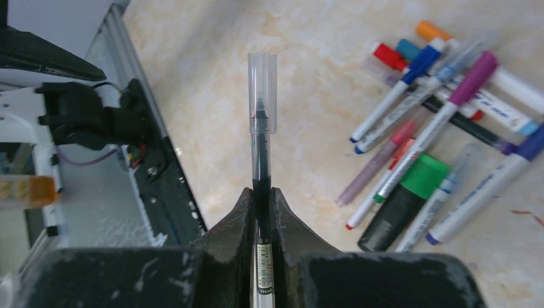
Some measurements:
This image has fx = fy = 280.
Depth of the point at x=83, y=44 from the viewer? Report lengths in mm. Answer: 640
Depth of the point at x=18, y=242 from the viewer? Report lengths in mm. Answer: 3637
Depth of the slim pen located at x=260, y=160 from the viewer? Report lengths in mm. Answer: 139
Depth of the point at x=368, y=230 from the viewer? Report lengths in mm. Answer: 257
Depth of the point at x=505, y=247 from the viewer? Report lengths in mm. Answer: 208
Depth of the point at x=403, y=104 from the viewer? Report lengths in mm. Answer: 236
